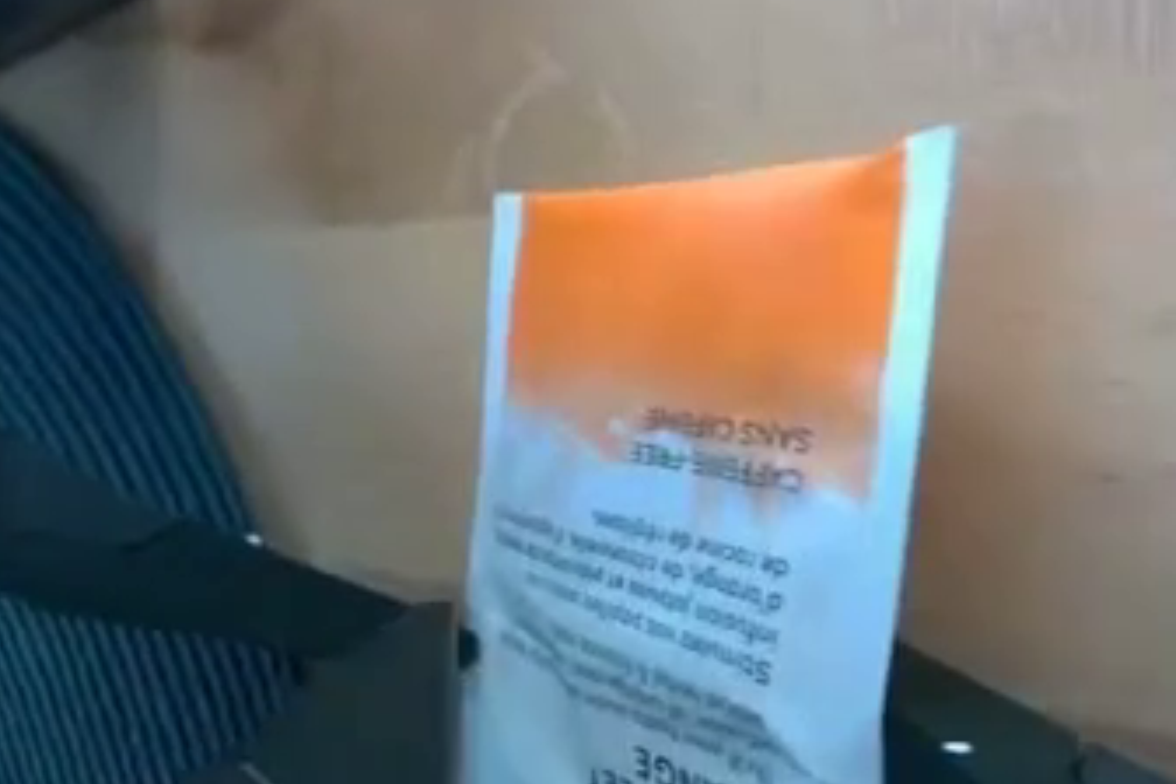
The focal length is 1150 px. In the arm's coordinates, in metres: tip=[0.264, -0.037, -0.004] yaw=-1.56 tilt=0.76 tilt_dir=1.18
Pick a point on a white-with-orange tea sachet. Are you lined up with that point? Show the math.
White-with-orange tea sachet: pixel (701, 512)
Going straight down, the gripper lands at: (654, 667)
Gap right in the image ≈ 0.005 m
Gap up in the image ≈ 0.015 m
Image right, in the arm's axes = (cos(yaw), sin(yaw)) = (cos(-1.56), sin(-1.56)) = (0.011, -1.000)
Image up, in the arm's axes = (-sin(yaw), cos(yaw)) = (1.000, 0.011)
Move = gap right * image right + gap up * image up = 0.005 * (0.011, -1.000) + 0.015 * (1.000, 0.011) = (0.015, -0.005) m
Target = tip + move = (0.264, -0.037) + (0.015, -0.005) = (0.279, -0.042) m
Length of the move = sqrt(0.015^2 + (-0.005)^2) = 0.016 m
Lined up (within 0.02 m)? 0.016 < 0.02, so yes
